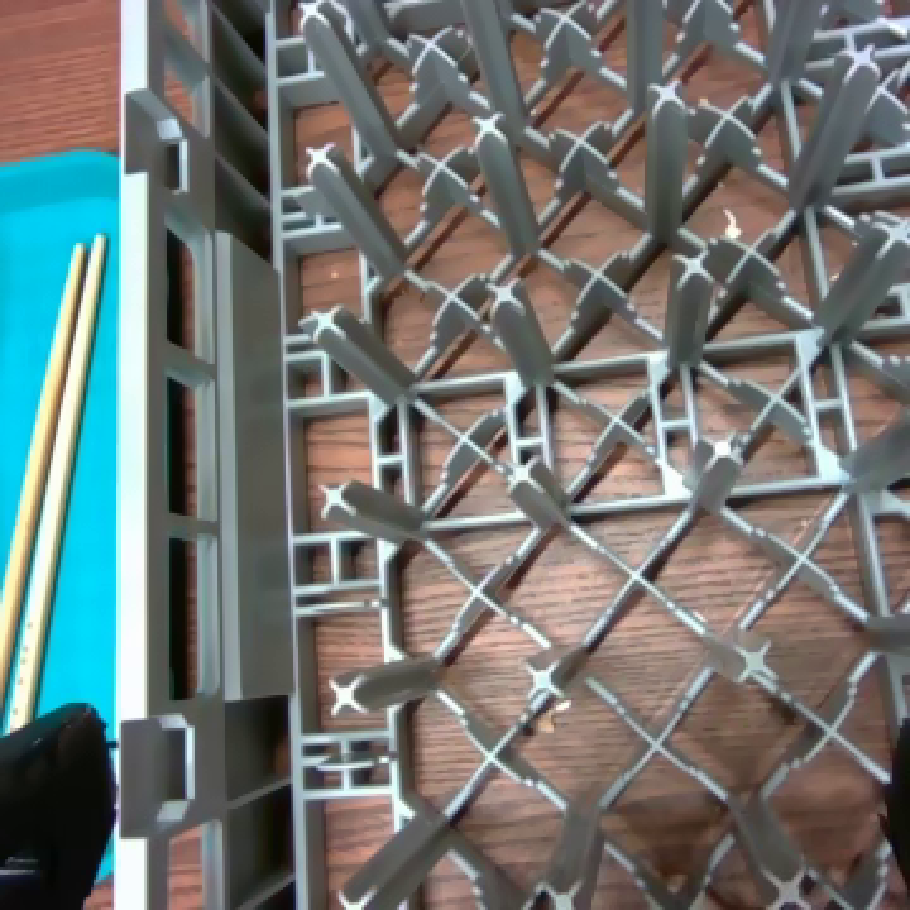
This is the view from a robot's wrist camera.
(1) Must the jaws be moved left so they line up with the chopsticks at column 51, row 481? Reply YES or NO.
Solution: YES.
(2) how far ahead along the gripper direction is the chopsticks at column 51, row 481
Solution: 22.9 centimetres.
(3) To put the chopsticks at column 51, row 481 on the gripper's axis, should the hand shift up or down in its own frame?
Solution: Down.
